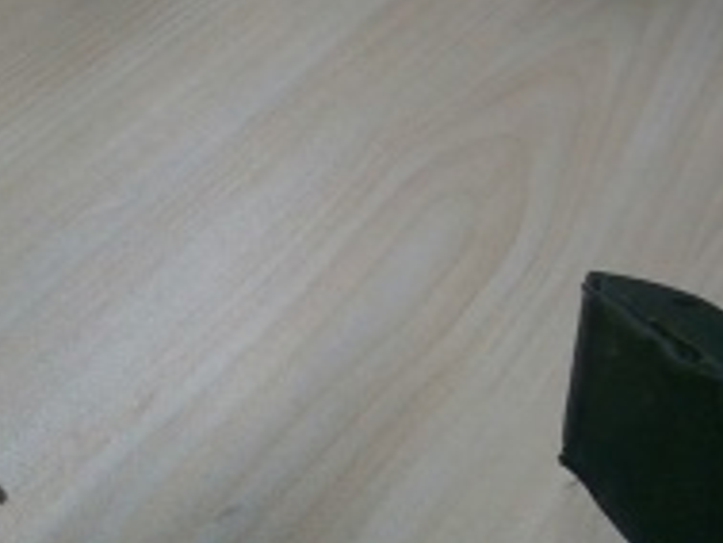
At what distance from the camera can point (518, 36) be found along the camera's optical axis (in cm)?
21.9

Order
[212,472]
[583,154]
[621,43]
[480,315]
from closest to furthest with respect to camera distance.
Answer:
[212,472] → [480,315] → [583,154] → [621,43]

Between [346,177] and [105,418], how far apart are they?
0.074 m

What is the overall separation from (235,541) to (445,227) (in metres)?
0.079

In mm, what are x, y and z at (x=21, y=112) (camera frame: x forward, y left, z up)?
(167, 73, 34)

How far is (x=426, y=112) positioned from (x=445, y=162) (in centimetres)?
1.5

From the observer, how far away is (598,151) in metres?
0.202

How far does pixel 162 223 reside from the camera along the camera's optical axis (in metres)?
0.161

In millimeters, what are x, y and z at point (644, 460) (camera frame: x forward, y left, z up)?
(89, -27, -19)

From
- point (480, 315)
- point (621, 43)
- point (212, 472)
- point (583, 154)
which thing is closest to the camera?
point (212, 472)

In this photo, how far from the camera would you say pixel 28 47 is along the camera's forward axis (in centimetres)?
17.9

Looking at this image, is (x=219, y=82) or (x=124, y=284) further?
(x=219, y=82)

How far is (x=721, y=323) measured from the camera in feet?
0.293

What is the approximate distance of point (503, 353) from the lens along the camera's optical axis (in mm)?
164

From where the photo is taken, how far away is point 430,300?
6.57 inches

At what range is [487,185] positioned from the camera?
18.8 centimetres

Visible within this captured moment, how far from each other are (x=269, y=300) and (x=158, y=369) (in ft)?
0.085

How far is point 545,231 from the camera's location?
0.605ft

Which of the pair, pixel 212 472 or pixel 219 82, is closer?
pixel 212 472

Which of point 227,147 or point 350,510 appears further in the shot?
point 227,147

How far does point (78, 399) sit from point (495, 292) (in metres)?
0.084

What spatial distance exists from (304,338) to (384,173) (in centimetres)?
4.6

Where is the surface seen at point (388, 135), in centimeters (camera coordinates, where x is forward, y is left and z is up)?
(18.9, -0.5, 3.0)
